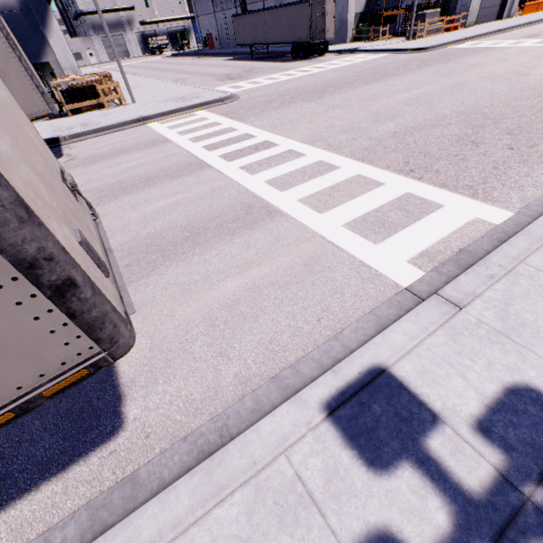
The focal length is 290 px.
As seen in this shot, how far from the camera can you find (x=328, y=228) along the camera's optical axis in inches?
210

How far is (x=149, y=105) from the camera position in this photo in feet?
52.8

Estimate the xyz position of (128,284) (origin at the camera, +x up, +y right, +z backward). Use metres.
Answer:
(-0.21, -2.37, -4.83)

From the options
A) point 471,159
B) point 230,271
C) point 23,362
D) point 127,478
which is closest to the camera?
point 23,362

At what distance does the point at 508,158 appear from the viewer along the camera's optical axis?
6.57 metres

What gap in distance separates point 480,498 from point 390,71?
20681 millimetres

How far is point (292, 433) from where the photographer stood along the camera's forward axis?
8.20 feet

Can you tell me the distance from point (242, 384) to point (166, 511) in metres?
1.26

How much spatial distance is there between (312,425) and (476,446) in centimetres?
131

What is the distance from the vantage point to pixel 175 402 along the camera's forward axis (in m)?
3.17

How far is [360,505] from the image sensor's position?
2092mm

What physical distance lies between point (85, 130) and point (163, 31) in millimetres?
83379

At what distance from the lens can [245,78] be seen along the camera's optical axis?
2165 cm

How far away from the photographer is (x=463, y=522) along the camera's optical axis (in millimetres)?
1951

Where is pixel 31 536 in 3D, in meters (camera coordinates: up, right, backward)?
(-2.22, -2.01, -2.44)

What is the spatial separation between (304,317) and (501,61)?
795 inches

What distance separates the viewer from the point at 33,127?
296 cm

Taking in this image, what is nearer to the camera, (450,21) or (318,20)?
(318,20)

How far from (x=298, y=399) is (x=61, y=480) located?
7.70 ft

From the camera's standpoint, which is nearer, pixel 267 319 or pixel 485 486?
pixel 485 486

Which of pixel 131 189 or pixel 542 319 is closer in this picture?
pixel 542 319

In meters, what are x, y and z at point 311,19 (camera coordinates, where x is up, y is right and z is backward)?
(21.08, 3.35, -24.16)

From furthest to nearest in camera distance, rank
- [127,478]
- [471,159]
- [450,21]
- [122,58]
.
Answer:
[122,58], [450,21], [471,159], [127,478]
